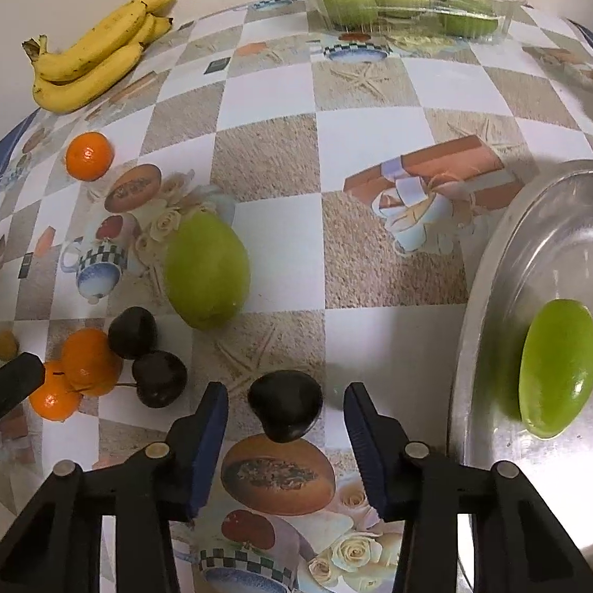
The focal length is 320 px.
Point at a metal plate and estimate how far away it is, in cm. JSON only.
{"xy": [491, 275], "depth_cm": 9.5}
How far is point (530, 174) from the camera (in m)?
0.128
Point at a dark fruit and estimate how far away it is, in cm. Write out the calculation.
Position in the image: (284, 405)
Endpoints: (258, 419), (320, 384)
Apparent size = √((320 - 258)² + (419 - 384)²) = 71 px
Actual size ≈ 2.8 cm
Depth = focal length × actual size / apparent size = 320 × 2.8 / 71 = 12.6 cm
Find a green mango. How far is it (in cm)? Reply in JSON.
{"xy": [207, 269], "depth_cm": 12.3}
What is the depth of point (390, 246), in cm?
14.0
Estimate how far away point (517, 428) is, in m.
0.104
